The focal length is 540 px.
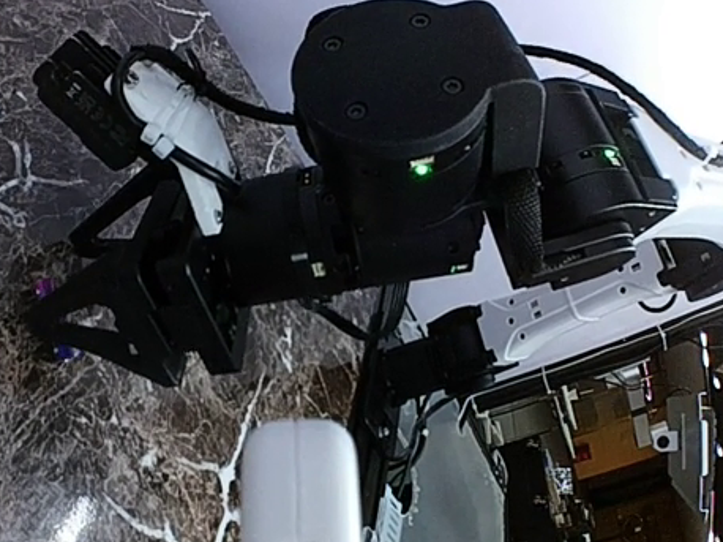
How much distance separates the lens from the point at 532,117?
15.5cm

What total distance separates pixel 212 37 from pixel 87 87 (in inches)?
17.12

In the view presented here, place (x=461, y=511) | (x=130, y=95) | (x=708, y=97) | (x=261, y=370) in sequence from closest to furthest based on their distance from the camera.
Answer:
1. (x=130, y=95)
2. (x=261, y=370)
3. (x=708, y=97)
4. (x=461, y=511)

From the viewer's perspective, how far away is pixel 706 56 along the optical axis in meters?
0.577

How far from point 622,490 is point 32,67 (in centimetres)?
510.4

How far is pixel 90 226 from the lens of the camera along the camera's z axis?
26.3 cm

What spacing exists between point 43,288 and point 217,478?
15.8 cm

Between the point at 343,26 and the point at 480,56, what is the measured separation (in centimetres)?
4.2

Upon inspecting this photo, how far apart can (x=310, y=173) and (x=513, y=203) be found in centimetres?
8.5

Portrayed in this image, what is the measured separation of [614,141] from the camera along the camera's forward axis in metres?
0.216

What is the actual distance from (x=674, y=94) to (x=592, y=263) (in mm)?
561

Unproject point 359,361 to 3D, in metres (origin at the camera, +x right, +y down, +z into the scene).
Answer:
(-0.002, 0.097, 0.580)

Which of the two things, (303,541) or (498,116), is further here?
(498,116)

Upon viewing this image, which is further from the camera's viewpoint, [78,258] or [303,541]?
[78,258]

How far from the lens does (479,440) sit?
36.26 inches

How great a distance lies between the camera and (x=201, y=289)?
199 millimetres

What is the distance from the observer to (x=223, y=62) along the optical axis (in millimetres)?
552

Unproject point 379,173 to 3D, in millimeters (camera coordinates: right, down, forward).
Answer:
(5, -27, 148)

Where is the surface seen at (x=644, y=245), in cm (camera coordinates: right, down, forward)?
(23.7, -2.3, 41.2)

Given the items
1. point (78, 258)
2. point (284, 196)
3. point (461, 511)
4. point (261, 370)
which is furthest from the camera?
point (461, 511)

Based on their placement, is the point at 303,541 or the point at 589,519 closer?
the point at 303,541

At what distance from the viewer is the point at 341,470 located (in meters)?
0.071

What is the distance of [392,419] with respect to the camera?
57.0 centimetres
